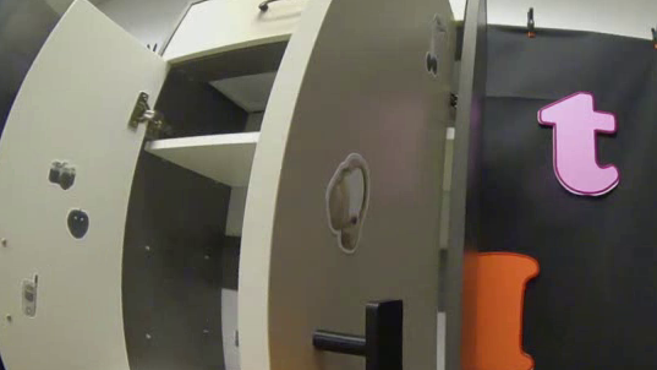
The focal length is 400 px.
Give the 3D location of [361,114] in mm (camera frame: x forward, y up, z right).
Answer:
(194, 40, 15)

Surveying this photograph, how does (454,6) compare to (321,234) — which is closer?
(321,234)

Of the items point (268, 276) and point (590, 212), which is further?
point (590, 212)

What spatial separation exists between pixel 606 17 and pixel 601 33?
0.587 meters

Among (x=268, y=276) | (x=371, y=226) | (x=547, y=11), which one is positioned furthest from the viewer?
(x=547, y=11)

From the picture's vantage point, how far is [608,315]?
0.517 meters

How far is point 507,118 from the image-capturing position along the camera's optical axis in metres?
0.710

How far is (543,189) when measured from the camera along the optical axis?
63.6 cm

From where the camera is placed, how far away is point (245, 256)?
12.7cm

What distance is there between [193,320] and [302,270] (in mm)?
670

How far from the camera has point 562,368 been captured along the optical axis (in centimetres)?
52.2

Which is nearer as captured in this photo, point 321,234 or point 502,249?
point 321,234

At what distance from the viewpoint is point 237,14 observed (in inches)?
22.90

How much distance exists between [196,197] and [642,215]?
0.863 m

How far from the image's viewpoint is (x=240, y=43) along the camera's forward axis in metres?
0.553

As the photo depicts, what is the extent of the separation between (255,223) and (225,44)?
20.72 inches

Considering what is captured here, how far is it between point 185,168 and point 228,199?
0.153 metres

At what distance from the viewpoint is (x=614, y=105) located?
0.632 metres

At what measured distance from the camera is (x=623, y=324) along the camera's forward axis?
1.638 ft

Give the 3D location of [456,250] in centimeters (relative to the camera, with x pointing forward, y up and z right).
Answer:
(30.7, -6.2, 10.5)

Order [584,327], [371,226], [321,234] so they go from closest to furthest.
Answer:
1. [321,234]
2. [371,226]
3. [584,327]

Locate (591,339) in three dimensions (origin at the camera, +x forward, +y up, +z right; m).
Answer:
(0.516, -0.318, 0.436)

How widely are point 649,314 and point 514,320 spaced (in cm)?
26.3
